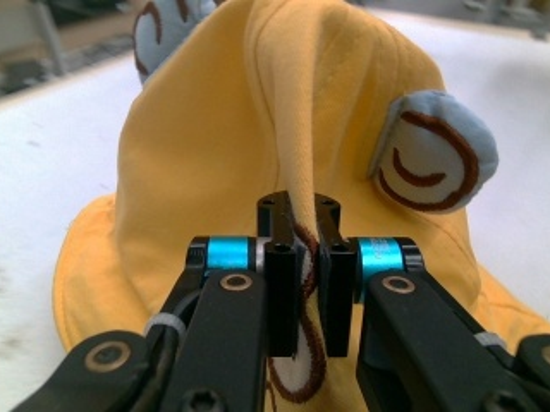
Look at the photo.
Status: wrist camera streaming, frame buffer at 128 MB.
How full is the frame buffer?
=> The frame buffer is at 128 MB.
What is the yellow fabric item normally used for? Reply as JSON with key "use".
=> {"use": "wearing on the head"}
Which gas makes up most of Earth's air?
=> Nitrogen makes up most of Earth's air.
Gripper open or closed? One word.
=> Closed
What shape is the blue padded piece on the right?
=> Rounded, like an ear
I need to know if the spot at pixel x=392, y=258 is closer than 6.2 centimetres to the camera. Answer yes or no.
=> No
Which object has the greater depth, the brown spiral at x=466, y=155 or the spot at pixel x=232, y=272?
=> The brown spiral at x=466, y=155
